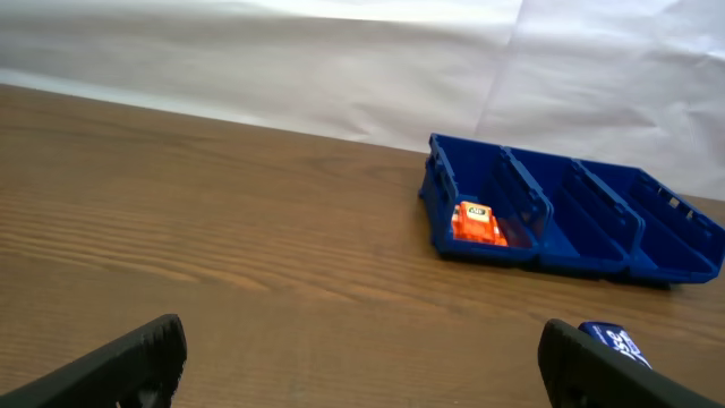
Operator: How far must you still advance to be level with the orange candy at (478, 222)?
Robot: Close to 28.8 centimetres.
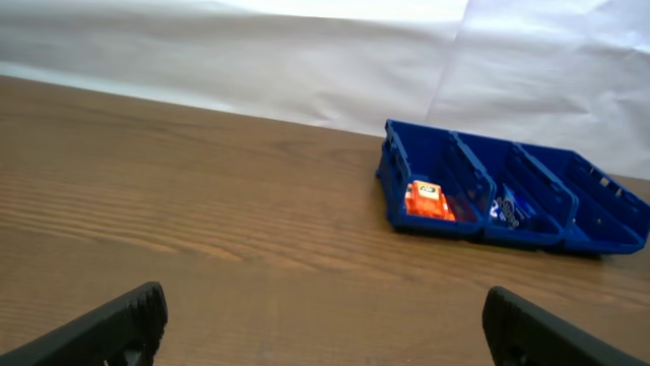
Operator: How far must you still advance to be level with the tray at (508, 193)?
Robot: Close to 32.4 centimetres.
